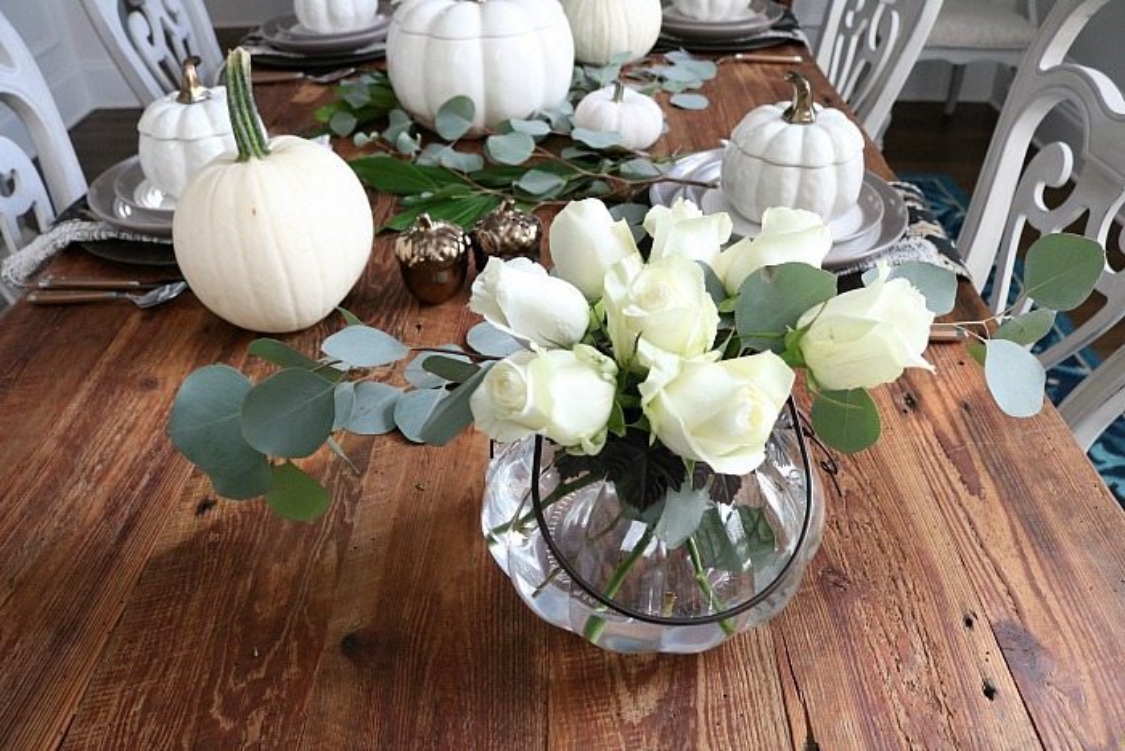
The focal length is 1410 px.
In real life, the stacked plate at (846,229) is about 0.8 feet long.
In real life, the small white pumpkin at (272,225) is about 0.8 feet long.
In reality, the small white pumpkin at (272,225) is 0.6 feet wide.
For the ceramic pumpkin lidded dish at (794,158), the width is 0.4 feet.
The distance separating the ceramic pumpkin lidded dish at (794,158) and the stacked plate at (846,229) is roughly 0.4 feet.
